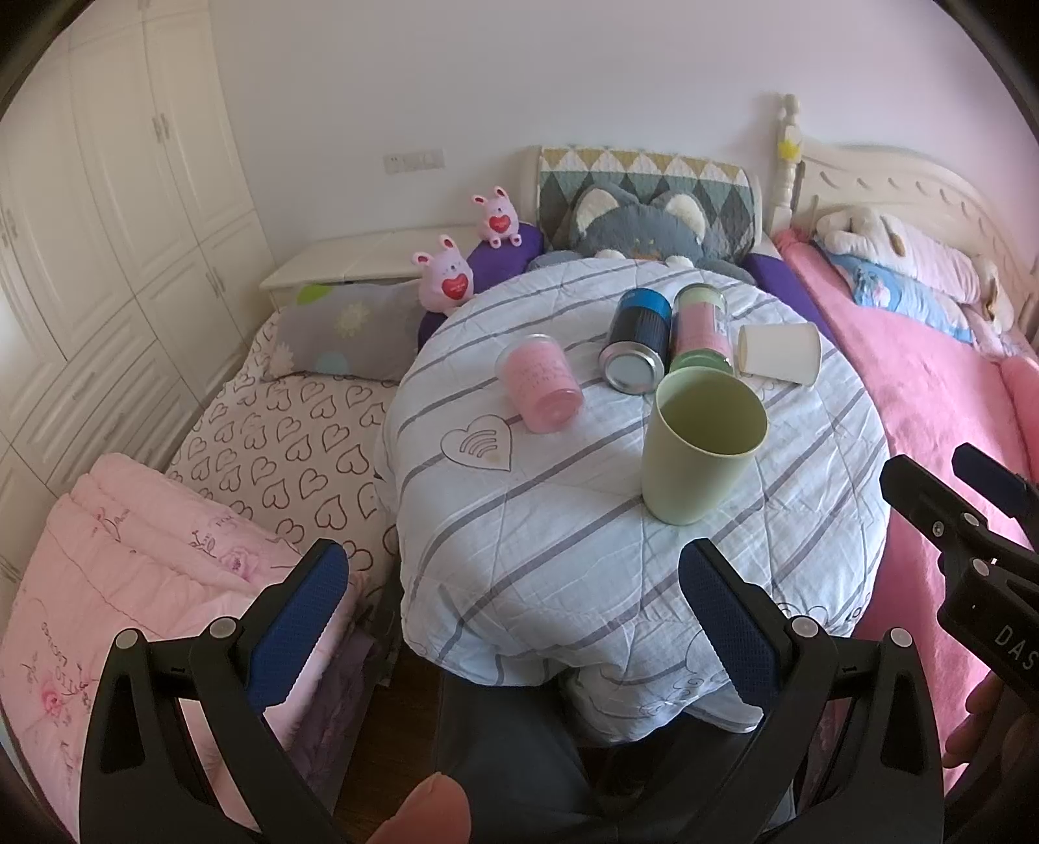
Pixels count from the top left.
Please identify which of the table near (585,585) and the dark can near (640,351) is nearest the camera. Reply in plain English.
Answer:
The table is closer.
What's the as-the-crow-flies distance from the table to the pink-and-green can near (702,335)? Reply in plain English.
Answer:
roughly 9.8 inches
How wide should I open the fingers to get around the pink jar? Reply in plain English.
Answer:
Around 2.4 inches across.
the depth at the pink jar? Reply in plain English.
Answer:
The camera is 12.9 inches from the pink jar.
